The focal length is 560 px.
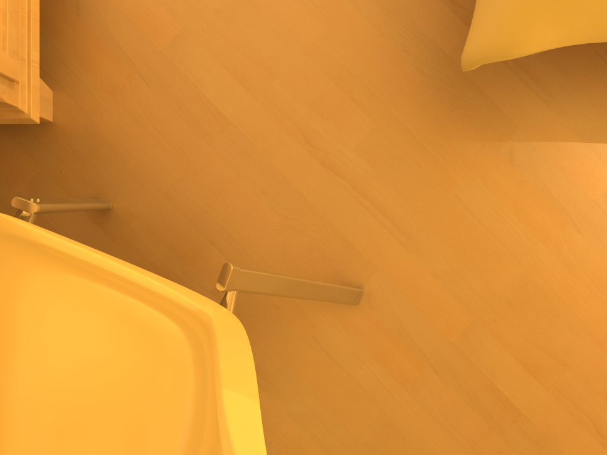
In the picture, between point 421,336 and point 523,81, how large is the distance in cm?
53

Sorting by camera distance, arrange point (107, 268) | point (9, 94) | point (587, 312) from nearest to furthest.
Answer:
point (107, 268), point (9, 94), point (587, 312)

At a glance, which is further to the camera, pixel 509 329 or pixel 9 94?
pixel 509 329

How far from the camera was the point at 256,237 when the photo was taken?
3.54 feet

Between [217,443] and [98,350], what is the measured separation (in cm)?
19

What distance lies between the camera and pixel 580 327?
1074 millimetres

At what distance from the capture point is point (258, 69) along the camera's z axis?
1.08 metres

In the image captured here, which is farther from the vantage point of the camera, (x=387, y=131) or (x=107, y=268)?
(x=387, y=131)

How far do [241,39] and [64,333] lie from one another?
67 centimetres

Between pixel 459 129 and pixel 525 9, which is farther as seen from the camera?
pixel 459 129

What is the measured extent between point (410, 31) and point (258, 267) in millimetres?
545

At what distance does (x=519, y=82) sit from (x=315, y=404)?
0.74m

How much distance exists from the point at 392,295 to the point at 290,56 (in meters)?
0.50

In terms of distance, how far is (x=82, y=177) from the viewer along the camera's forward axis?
3.55 ft

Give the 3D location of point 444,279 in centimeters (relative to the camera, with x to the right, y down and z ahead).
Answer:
(27, 10, 108)

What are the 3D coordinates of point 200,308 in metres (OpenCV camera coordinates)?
(-0.11, 0.09, 0.62)

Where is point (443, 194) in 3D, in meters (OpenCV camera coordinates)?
(0.27, -0.06, 1.08)

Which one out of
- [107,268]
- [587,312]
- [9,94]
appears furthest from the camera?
[587,312]

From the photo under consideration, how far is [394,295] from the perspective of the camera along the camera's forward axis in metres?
1.08

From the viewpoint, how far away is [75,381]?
0.66 metres

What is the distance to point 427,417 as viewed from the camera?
3.53ft

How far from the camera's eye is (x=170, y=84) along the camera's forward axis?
1082 millimetres

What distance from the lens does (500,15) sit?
72cm
